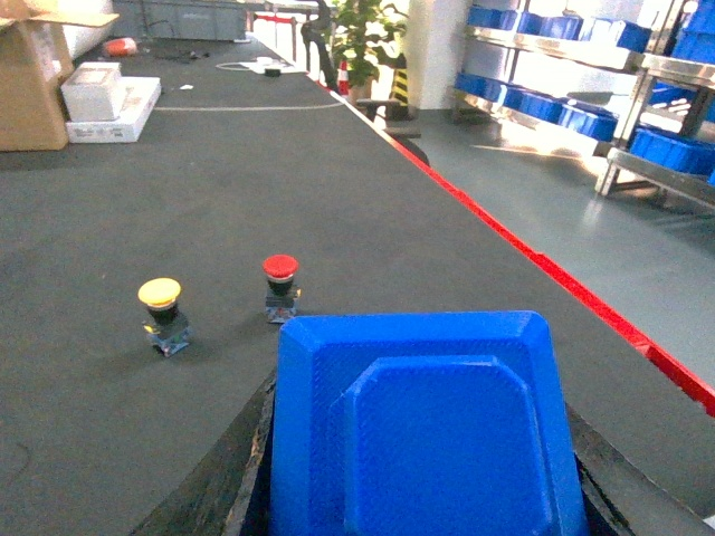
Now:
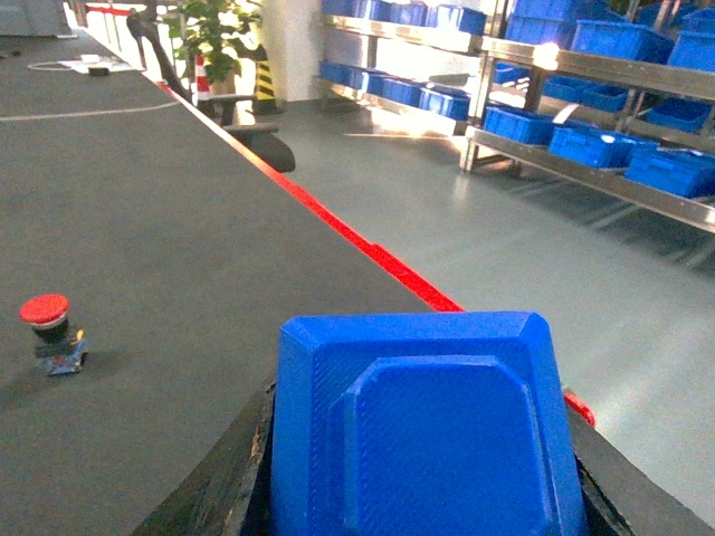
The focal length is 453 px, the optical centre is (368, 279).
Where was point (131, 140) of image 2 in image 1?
[306, 134]
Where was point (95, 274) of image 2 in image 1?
[292, 246]
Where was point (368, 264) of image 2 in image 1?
[536, 271]
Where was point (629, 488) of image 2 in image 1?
on the gripper
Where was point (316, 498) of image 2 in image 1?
on the gripper
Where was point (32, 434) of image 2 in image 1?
[264, 369]
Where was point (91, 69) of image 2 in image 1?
[266, 70]
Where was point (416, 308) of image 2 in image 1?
[589, 320]
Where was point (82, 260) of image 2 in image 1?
[279, 233]
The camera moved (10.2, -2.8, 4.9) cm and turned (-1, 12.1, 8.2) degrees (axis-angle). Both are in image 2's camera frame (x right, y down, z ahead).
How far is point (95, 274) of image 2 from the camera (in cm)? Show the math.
Match in image 1: (292, 246)
Lens distortion: small
Without the rotation = (292, 246) rotated by (1, -12.1, -8.2) degrees = (184, 255)
Shift in x = 184 - 95 = 89 px
Pixels from centre = 184 - 368 = -184 px
Depth = (focal length * move right - pixels from centre * move ahead) / shift = (453 * 10.2 - (-184) * 4.9) / 89 = (4620.6 - (-901.6)) / 89 = 5522.2 / 89 = 62.0 cm
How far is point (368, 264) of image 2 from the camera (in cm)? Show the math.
Match in image 1: (536, 271)
Lens distortion: small
Without the rotation = (536, 271) rotated by (1, -12.1, -8.2) degrees = (431, 248)
Shift in x = 431 - 368 = 63 px
Pixels from centre = 431 - 368 = 63 px
Depth = (focal length * move right - pixels from centre * move ahead) / shift = (453 * 10.2 - 63 * 4.9) / 63 = (4620.6 - 308.7) / 63 = 4311.9 / 63 = 68.4 cm
